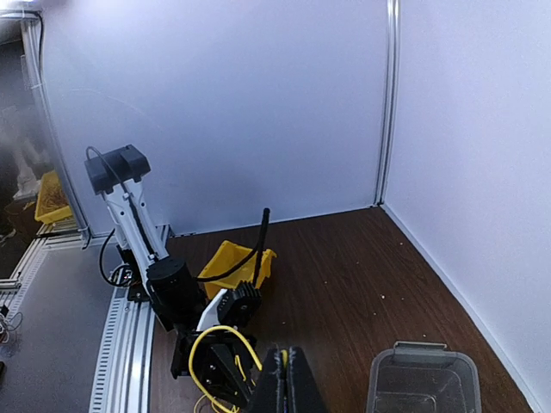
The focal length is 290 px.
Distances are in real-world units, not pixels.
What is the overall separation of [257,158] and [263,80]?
229 mm

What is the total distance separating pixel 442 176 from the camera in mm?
656

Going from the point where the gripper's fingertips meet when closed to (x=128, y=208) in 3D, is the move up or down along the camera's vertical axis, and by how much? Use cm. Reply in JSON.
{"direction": "up", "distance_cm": 4.9}

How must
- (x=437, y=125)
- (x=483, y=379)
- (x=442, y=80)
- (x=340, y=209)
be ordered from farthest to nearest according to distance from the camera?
(x=340, y=209) → (x=437, y=125) → (x=442, y=80) → (x=483, y=379)

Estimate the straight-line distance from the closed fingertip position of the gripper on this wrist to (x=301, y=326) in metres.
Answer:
0.527

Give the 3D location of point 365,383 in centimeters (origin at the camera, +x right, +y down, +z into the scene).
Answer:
(15.8, 32.9, 45.4)

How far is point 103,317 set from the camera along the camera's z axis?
1.903ft

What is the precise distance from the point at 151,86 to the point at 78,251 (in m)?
0.570

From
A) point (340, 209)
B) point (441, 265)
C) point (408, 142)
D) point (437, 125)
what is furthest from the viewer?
point (340, 209)

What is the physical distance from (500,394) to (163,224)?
1009 mm

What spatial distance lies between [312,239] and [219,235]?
0.898 ft

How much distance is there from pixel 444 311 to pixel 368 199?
0.515 meters

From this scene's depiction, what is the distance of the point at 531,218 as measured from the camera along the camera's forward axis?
400 millimetres

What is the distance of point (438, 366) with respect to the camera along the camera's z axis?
0.368 metres

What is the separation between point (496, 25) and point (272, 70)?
1.817ft

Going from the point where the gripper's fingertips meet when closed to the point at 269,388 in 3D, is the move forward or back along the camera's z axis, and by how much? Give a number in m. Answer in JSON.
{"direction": "back", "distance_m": 0.025}

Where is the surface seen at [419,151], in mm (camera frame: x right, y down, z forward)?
(388, -149, 739)

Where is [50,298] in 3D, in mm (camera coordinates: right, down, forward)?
(-640, 261, 611)

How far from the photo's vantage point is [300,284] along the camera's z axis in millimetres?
682

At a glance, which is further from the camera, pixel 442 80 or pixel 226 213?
pixel 226 213

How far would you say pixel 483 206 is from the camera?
529 millimetres

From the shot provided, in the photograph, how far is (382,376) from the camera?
1.324ft

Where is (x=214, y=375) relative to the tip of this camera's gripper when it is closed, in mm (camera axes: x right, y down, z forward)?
(-74, 136, 190)

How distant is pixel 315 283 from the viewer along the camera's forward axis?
0.680m

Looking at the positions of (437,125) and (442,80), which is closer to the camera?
(442,80)

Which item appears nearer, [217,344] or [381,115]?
[217,344]

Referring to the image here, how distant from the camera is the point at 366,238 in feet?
2.669
